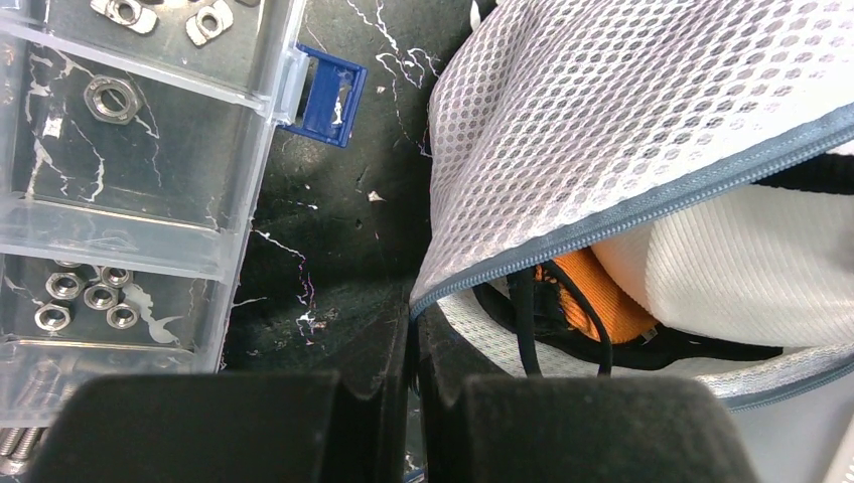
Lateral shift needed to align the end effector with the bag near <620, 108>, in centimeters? Looks like 5.1 centimeters to the right.
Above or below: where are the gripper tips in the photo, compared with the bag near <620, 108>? In the photo, the gripper tips are below the bag near <620, 108>.
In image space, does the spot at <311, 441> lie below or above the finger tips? The spot at <311, 441> appears below the finger tips in the camera image.
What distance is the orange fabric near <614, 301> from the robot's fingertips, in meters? That's about 0.082 meters.
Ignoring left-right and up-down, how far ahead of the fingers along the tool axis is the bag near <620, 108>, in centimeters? 1.1 centimeters along the approach axis.
